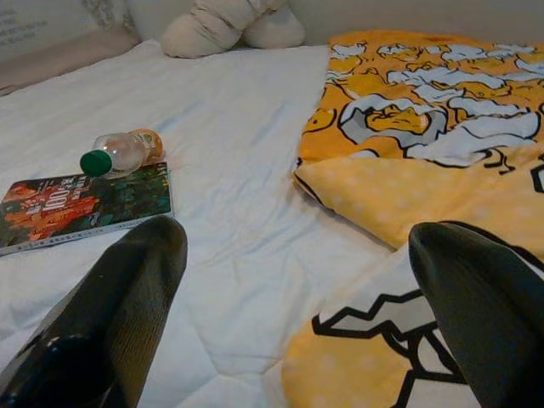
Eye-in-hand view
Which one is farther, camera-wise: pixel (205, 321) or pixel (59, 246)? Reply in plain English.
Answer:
Pixel (59, 246), by depth.
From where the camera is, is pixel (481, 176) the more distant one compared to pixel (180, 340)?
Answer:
Yes.
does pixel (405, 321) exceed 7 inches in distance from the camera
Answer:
Yes.
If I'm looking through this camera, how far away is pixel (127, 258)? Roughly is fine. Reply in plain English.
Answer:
Its depth is about 3 inches.
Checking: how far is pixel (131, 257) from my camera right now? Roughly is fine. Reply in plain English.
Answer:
The depth is 3 inches.
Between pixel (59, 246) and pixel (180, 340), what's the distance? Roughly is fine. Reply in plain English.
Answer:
approx 7 inches
